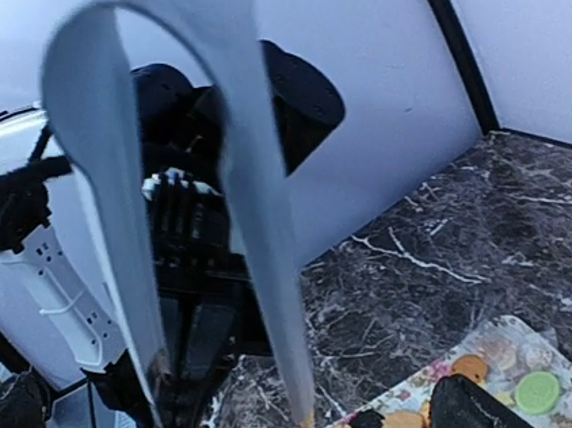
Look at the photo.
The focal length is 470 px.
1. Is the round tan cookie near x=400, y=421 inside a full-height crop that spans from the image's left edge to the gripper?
no
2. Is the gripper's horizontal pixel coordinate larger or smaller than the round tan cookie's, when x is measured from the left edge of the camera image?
smaller
